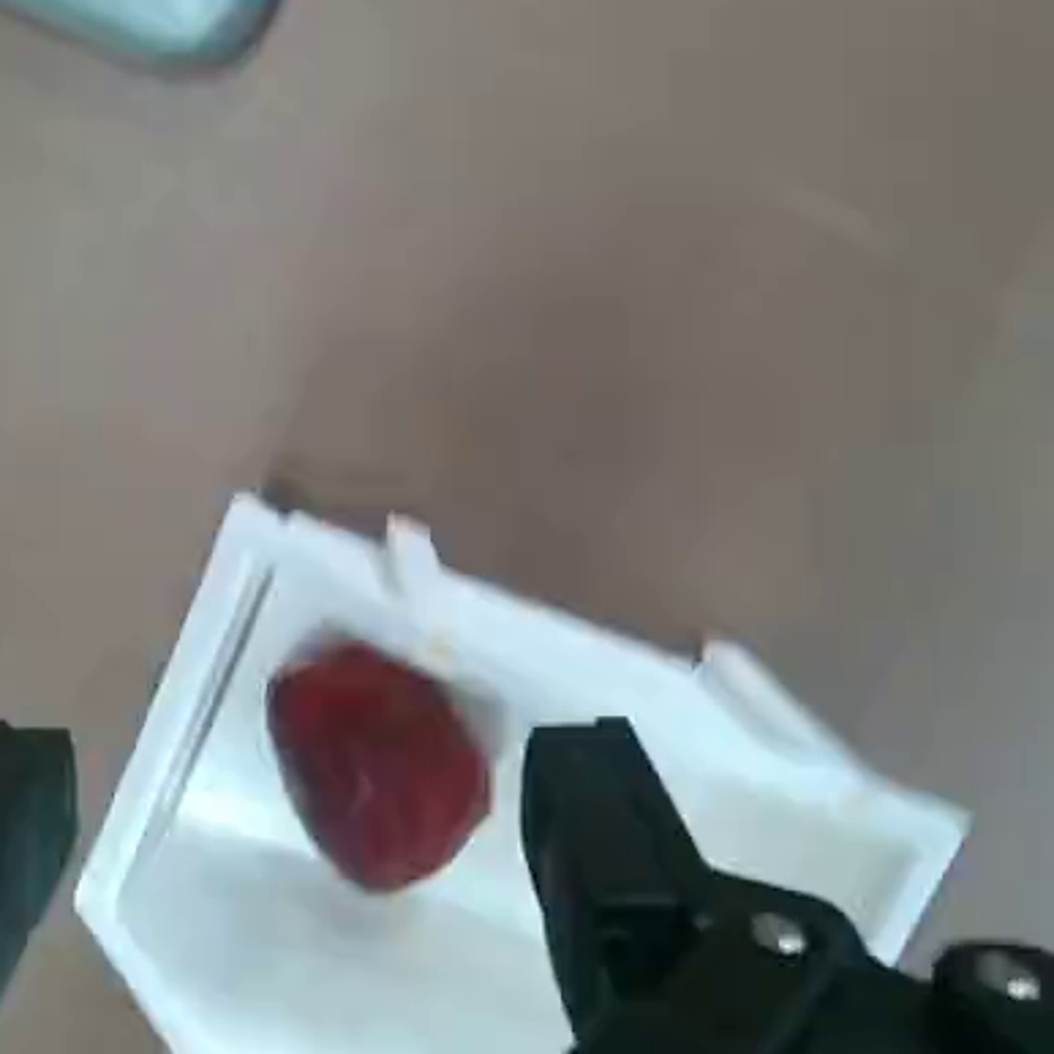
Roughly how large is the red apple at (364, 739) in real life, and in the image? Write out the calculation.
Real span ≈ 8.0 cm
Edges: (313, 655), (442, 867)
Apparent span = √((442 − 313)² + (867 − 655)²) = 248 px
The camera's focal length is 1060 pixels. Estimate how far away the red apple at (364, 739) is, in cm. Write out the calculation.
Depth = focal length × real span / apparent span = 1060 × 8.0 / 248 = 34.2 cm
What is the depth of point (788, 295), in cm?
39.0
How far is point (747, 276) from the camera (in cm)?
38.8
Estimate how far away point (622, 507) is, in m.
0.399
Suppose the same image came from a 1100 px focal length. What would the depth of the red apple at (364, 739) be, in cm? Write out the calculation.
Depth = focal length × real span / apparent span = 1100 × 8.0 / 248 = 35.5 cm
